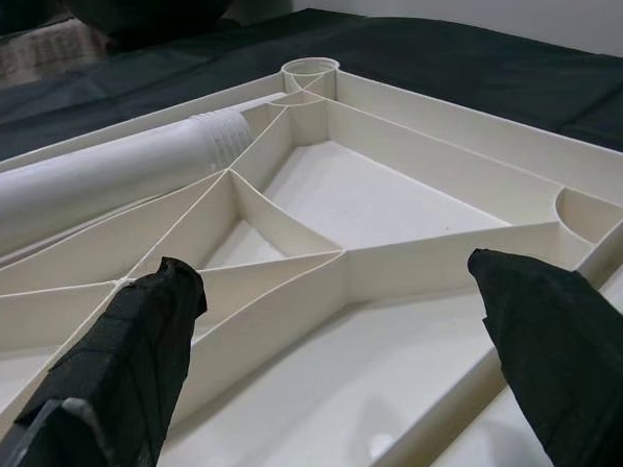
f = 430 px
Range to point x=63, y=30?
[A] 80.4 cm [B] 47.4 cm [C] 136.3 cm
[A]
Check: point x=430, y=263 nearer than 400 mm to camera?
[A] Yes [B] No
[A]
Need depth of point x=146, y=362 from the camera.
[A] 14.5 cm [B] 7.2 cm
[B]
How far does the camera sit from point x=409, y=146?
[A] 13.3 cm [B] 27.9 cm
[B]
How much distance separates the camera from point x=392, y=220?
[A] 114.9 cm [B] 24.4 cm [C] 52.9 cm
[B]
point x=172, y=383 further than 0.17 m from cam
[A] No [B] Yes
[A]
